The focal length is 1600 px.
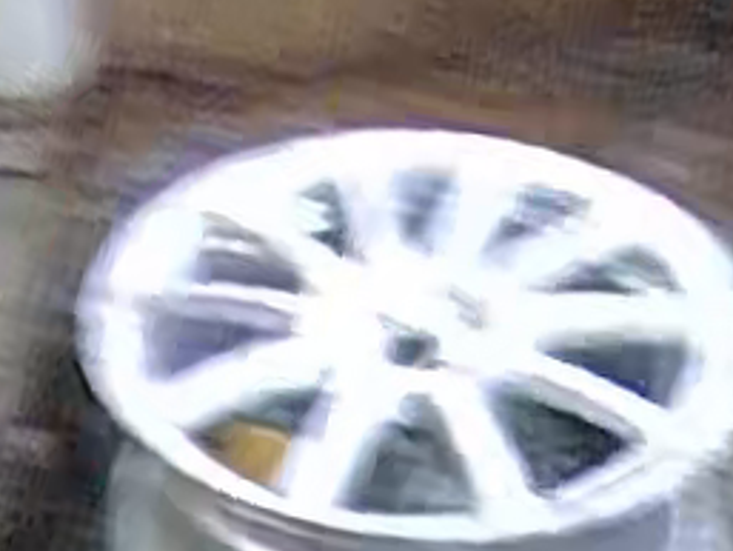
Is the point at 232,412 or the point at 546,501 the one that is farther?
the point at 232,412

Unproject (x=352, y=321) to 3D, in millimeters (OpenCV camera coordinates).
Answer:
(-12, 36, 1277)

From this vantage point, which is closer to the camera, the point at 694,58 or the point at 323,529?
the point at 323,529

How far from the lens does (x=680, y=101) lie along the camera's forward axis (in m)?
1.902

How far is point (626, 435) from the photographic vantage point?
113.1cm

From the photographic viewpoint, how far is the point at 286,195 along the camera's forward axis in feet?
4.717

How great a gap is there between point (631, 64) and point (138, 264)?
800 mm

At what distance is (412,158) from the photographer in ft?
4.881

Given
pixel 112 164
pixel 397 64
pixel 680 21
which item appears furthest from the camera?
pixel 397 64

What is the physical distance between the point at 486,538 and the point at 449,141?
0.565 meters

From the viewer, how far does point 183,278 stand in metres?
1.238

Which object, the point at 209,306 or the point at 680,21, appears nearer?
the point at 209,306

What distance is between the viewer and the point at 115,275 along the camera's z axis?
4.180ft

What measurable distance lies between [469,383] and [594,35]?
76.5cm

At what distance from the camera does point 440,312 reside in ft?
4.258

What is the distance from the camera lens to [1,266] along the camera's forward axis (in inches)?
70.45

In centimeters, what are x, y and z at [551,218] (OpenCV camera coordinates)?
(15.8, -4.9, 140.2)

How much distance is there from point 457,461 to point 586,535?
185 millimetres

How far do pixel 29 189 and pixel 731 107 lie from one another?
838 mm

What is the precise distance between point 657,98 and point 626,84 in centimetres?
4.9

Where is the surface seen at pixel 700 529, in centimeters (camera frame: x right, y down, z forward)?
(27.1, 20.7, 134.1)

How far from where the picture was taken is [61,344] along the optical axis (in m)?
1.673

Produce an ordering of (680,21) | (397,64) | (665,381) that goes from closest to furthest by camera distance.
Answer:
1. (665,381)
2. (680,21)
3. (397,64)
